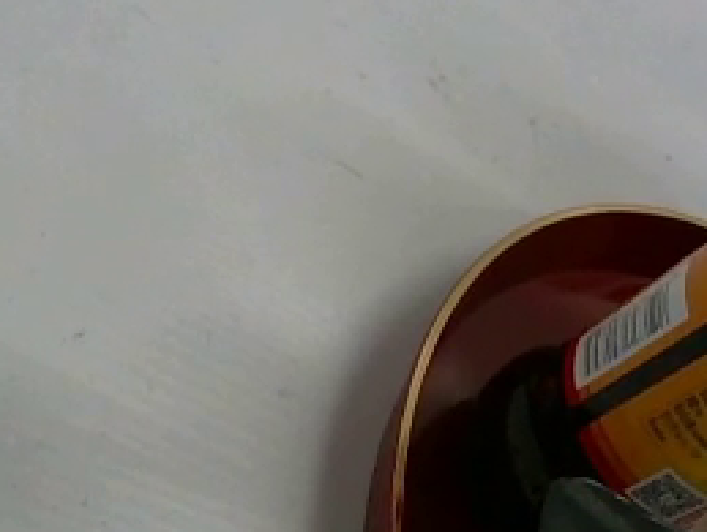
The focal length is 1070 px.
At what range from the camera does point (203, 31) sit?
0.329 m

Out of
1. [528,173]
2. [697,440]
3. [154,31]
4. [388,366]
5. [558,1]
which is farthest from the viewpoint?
[558,1]

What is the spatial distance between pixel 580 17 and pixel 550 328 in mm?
178

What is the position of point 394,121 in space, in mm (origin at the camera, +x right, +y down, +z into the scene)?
(13, -46, 357)

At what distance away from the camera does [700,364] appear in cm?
22.8

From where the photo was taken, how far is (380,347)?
0.978ft

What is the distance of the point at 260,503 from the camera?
0.248m

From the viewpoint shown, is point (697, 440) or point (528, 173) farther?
point (528, 173)

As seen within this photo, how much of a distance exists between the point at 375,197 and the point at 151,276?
0.291ft

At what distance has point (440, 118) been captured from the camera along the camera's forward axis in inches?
14.62

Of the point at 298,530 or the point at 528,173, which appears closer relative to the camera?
the point at 298,530

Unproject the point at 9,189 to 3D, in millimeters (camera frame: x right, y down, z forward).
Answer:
(-84, -19, 257)

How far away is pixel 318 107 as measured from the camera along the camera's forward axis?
33.9 centimetres

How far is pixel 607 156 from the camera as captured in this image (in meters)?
0.418

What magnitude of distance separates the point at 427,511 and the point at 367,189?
105 millimetres

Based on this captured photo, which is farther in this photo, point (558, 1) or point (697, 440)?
point (558, 1)

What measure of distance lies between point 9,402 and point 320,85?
160mm

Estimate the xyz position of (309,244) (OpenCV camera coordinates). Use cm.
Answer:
(-1.3, -0.6, 30.4)

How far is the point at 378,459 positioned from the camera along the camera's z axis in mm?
262

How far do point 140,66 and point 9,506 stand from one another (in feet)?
0.461

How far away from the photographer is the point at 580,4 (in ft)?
1.545

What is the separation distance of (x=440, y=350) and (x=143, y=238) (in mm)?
89

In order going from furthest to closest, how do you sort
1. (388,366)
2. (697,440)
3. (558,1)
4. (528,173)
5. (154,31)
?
(558,1) > (528,173) > (154,31) > (388,366) > (697,440)
